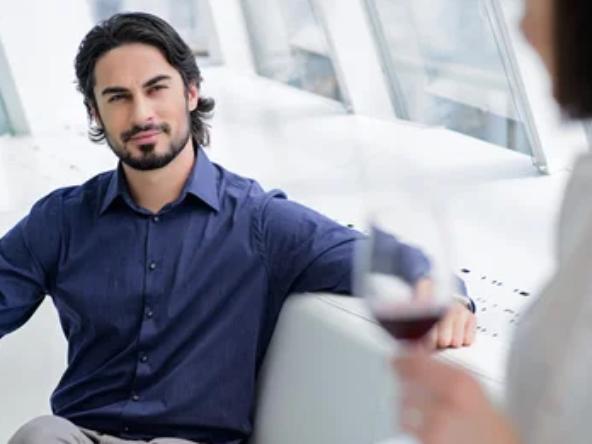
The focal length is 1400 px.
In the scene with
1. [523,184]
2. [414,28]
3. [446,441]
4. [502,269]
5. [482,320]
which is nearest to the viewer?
[446,441]

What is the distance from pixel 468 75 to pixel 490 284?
4.60 m

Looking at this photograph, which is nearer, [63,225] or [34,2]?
[63,225]

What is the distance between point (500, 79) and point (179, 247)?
19.6ft

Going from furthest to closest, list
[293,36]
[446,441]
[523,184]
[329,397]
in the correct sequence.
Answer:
[293,36], [523,184], [329,397], [446,441]

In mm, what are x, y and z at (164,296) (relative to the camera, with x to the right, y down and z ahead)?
(-268, 152, 2846)

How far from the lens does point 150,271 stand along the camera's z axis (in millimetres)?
2874

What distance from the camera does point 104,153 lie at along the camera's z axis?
6.84 meters

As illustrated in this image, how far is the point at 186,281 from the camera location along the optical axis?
112 inches

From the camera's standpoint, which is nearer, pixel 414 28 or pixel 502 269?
pixel 502 269

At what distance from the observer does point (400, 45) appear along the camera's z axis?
377 inches

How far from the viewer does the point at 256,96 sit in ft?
34.4

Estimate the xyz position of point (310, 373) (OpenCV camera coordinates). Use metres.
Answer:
(0.03, 0.29, 2.68)

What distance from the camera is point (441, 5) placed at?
9.01 m

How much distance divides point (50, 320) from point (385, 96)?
6650 mm

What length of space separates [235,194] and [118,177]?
252mm

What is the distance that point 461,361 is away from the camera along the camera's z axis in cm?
236

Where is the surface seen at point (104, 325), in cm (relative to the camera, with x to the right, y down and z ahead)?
(-39, 21, 287)

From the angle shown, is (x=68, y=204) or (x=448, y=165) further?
(x=448, y=165)

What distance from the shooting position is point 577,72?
1076 millimetres

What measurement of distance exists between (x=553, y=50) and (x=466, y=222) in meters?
4.77

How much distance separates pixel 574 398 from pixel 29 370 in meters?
2.36

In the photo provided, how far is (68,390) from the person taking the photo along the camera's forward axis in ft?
9.46
